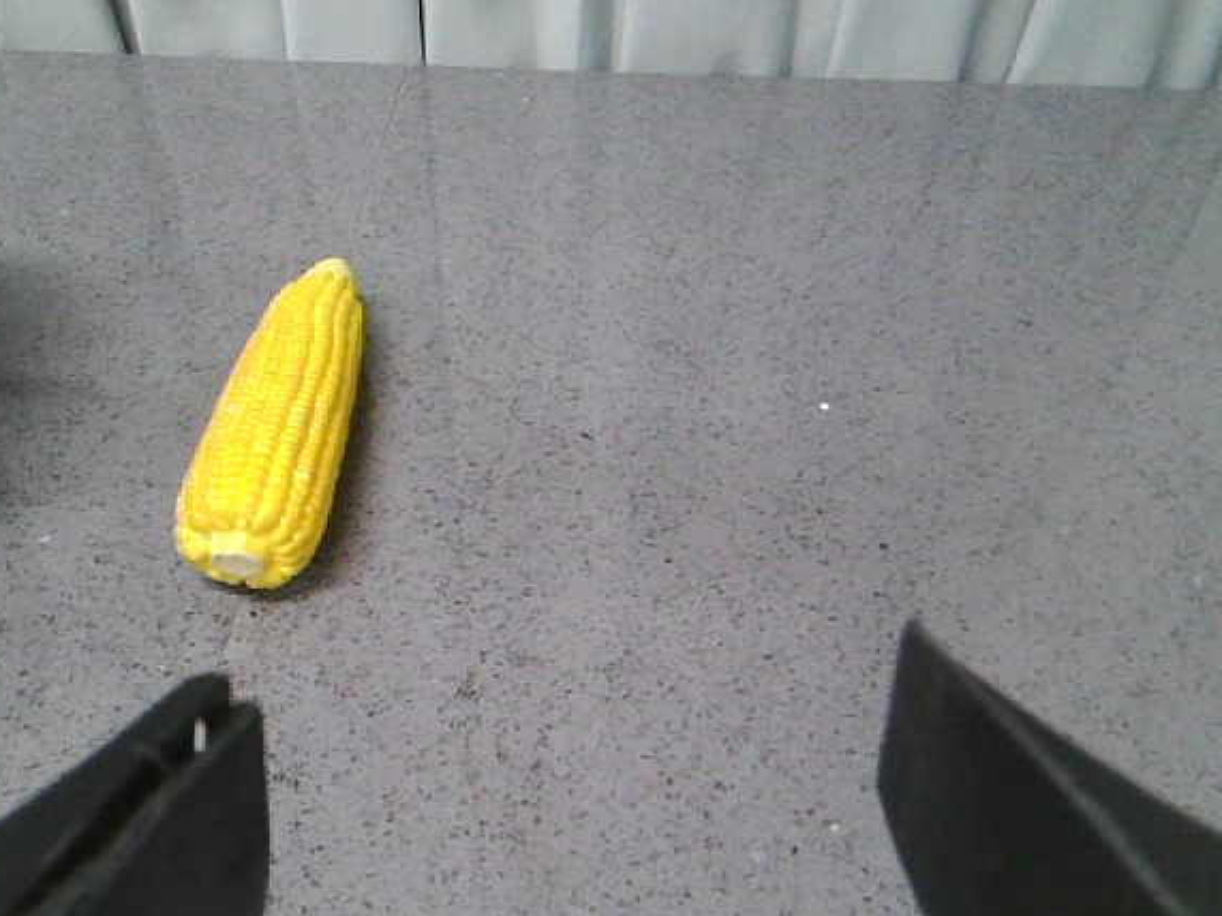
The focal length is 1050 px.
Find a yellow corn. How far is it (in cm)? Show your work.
Position in the image: (257, 489)
Edges: (220, 400), (343, 441)
Size in pixels = sqrt((343 - 220)**2 + (441 - 400)**2) = 130 px
Real size ~ 4.7 cm
Depth = focal length * real size / size in pixels = 1050 * 4.7 / 130 = 38.0 cm
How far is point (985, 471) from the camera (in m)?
0.434
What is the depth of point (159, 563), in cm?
39.1
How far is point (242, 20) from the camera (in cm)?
69.7
